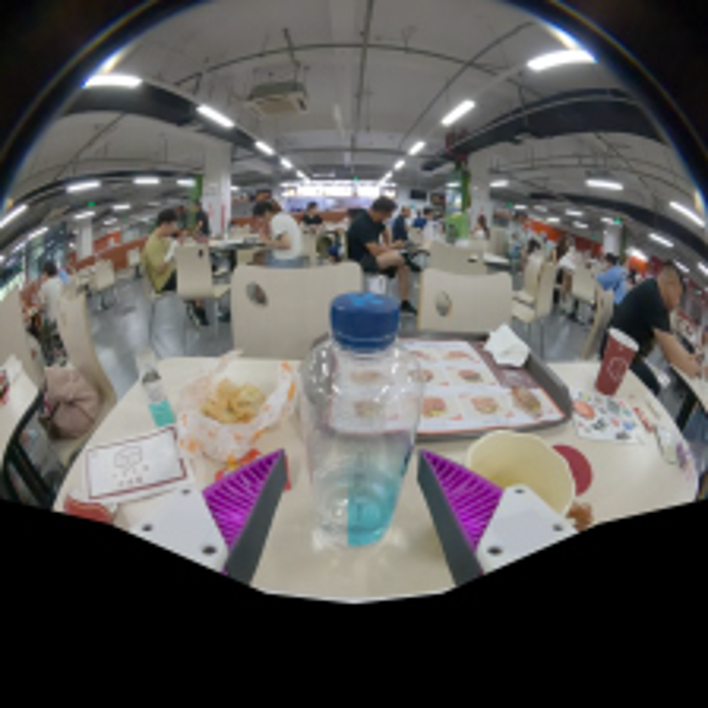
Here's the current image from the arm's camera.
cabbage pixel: Not in this picture
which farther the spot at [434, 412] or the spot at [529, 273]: spot at [529, 273]
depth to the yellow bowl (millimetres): 181
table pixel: [317, 564]
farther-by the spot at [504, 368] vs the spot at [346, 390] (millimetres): 337
